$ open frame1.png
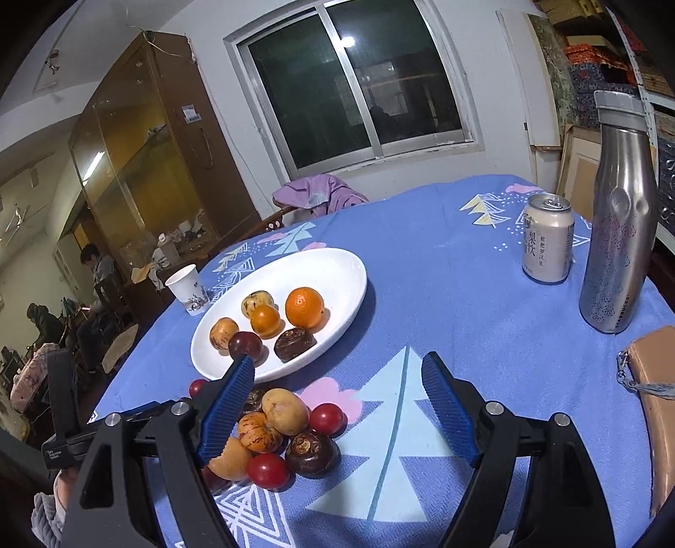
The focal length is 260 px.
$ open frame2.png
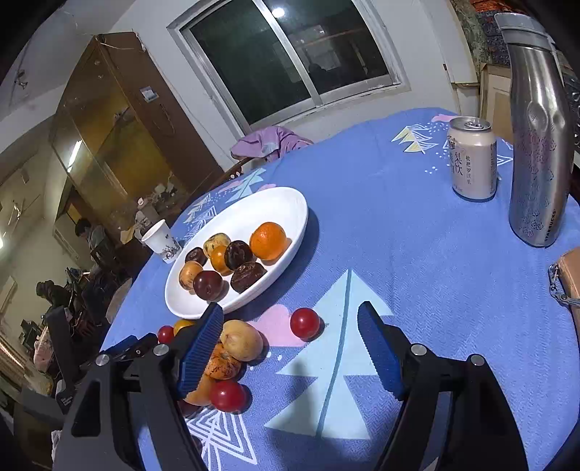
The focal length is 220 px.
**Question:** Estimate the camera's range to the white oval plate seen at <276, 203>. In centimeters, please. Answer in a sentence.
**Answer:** Along the camera's viewing axis, the white oval plate seen at <276, 203> is 36.6 centimetres out.

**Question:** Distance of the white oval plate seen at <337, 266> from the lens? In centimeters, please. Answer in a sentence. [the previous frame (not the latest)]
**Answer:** The picture puts the white oval plate seen at <337, 266> at a depth of 37.2 centimetres.

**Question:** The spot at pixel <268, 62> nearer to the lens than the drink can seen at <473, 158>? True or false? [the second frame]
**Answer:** False

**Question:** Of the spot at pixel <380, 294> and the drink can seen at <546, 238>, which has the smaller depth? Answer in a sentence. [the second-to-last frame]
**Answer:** For the spot at pixel <380, 294> versus the drink can seen at <546, 238>, closer to the camera is the drink can seen at <546, 238>.

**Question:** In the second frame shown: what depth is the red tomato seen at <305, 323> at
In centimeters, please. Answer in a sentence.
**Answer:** The range from the camera to the red tomato seen at <305, 323> is 17.9 centimetres.

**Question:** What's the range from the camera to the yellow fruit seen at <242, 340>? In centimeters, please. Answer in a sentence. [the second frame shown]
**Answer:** The yellow fruit seen at <242, 340> is at a depth of 18.0 centimetres.

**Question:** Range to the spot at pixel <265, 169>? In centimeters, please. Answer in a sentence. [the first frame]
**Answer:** Seen from the camera, the spot at pixel <265, 169> lies at a depth of 139.1 centimetres.

